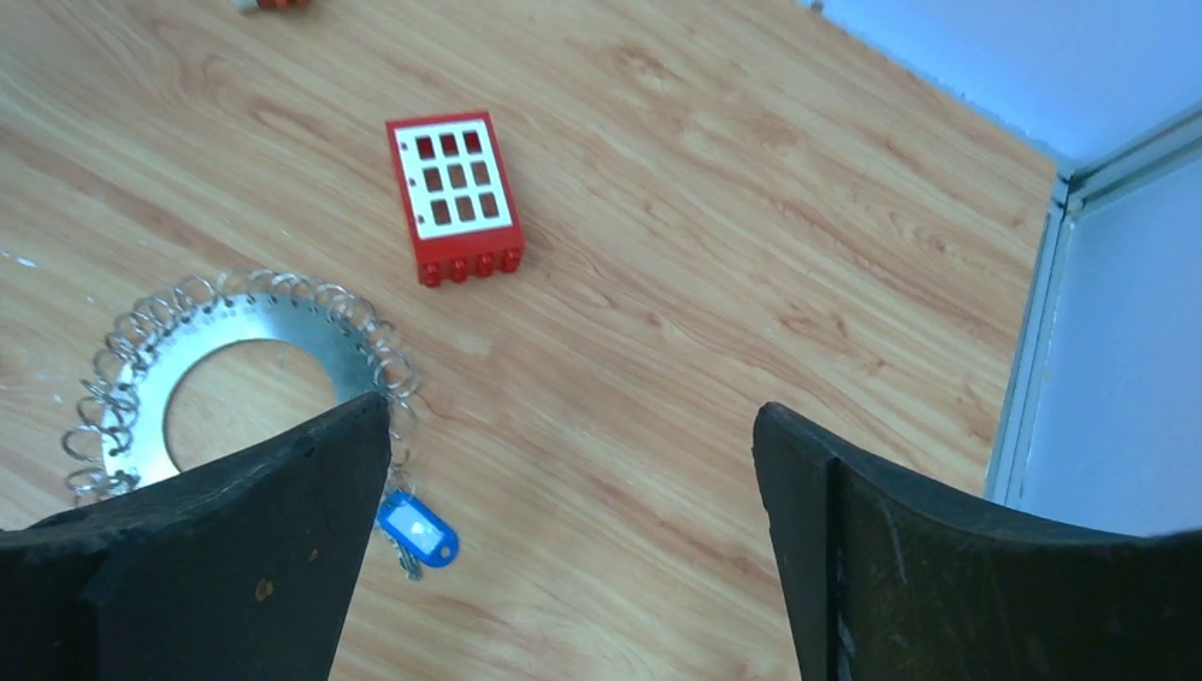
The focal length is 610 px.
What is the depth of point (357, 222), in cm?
37.4
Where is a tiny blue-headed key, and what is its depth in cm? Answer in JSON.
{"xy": [411, 524], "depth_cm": 32.5}
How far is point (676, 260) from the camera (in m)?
0.418
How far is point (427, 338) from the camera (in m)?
0.363
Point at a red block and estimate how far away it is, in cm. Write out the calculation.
Position in the image: (457, 197)
Endpoints: (441, 117), (474, 274)
Size in pixels = sqrt((474 - 441)^2 + (274 - 117)^2) = 160 px
True size ≈ 9.9 cm
Distance from the camera = focal length * true size / size in pixels = 610 * 9.9 / 160 = 37.7 cm
